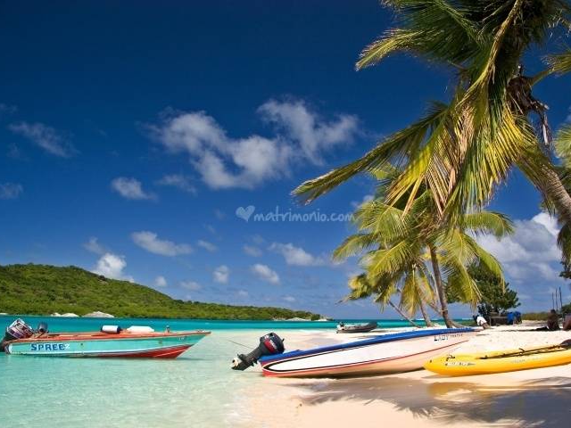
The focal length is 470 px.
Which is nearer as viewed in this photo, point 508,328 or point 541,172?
point 541,172

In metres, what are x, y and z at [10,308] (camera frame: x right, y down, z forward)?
(-34.57, 11.95, 60.14)

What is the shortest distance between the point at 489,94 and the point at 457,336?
20.0 ft

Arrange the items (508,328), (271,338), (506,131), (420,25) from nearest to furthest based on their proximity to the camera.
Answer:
1. (506,131)
2. (420,25)
3. (271,338)
4. (508,328)

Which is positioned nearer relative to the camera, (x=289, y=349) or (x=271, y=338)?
(x=271, y=338)

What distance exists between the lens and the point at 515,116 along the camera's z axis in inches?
184

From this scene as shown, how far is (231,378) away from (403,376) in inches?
153

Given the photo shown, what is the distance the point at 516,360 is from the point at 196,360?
31.9ft

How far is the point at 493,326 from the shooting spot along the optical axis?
25159mm

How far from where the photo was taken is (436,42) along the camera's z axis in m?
5.03

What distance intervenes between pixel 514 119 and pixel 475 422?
3219mm

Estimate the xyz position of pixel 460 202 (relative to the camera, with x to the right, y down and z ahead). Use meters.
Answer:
(1.46, -0.09, 3.88)

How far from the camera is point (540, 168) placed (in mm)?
4301

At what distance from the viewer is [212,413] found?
7.07m

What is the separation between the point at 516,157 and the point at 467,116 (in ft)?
1.94

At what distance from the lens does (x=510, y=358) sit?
25.8 ft

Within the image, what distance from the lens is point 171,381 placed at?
10.3m

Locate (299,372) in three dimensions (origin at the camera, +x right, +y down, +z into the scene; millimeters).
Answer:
(285, 3221, 9566)

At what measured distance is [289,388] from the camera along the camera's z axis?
8688 millimetres

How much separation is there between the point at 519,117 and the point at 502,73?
0.52 meters

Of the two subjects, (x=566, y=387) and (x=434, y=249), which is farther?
(x=434, y=249)

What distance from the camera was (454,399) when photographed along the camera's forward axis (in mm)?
6393

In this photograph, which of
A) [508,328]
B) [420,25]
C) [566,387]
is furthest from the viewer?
[508,328]
